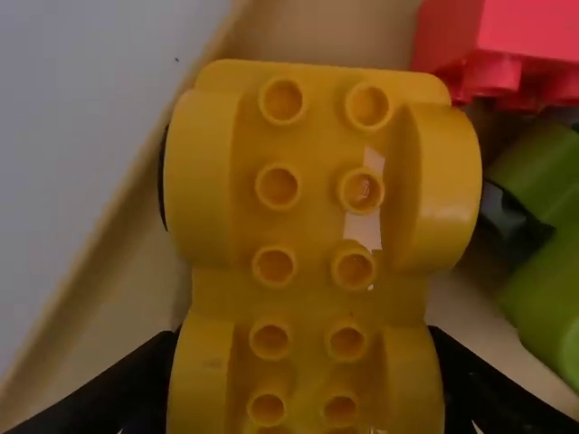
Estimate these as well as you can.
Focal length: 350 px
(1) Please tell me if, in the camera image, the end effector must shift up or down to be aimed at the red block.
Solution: Up
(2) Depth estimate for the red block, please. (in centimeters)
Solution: 5.8 centimetres
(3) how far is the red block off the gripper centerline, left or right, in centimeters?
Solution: Right: 3.4 centimetres
